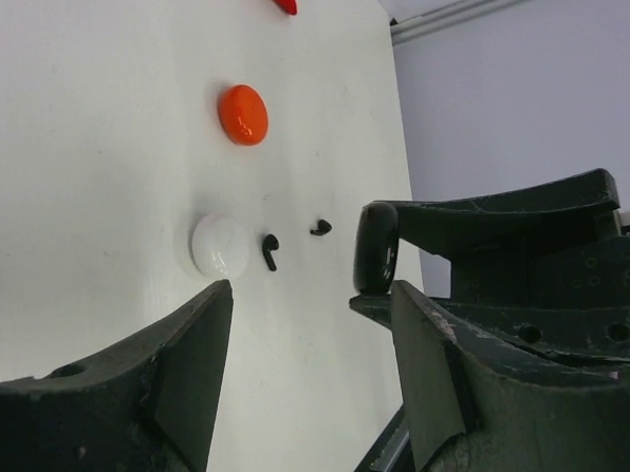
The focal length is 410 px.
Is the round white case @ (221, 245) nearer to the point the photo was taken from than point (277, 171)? Yes.
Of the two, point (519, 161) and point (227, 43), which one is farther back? Point (519, 161).
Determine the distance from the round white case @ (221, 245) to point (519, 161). Roughly 26.9 inches.
